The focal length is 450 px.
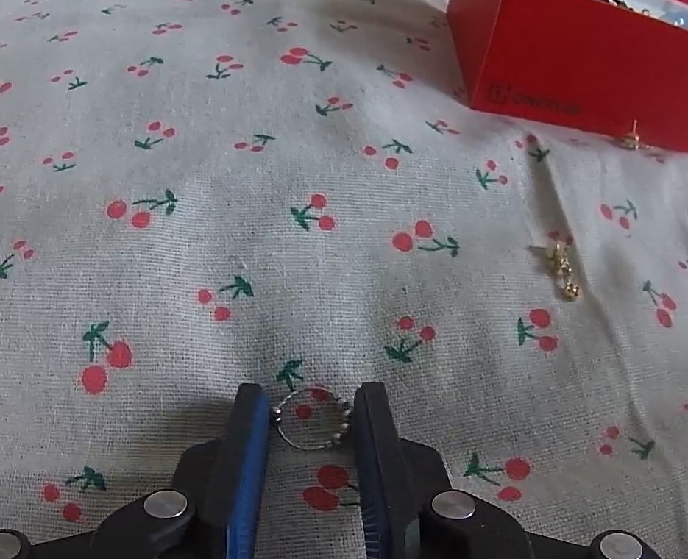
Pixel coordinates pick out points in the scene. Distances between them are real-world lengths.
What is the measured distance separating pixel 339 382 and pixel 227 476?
0.043 meters

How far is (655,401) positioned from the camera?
0.415ft

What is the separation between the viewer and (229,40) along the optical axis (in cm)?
20.1

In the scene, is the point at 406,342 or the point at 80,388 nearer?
the point at 80,388

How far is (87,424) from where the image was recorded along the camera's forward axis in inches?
4.25

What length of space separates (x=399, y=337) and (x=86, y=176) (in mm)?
104

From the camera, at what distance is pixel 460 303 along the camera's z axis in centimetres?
14.2

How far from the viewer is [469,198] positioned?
0.165 metres

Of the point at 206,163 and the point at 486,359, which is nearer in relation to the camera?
the point at 486,359

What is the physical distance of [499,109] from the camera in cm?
20.5

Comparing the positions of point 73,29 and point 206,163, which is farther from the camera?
point 73,29

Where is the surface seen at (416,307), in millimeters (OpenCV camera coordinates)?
(19, 7, 140)

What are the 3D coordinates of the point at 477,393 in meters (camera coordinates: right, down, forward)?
(0.032, 0.028, 0.126)

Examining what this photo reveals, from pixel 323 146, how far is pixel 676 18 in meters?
0.204

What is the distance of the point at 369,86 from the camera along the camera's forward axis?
0.191m

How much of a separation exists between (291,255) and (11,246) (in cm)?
8.1

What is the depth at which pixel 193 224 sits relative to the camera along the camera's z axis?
144 mm

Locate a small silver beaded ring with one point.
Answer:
(310, 422)
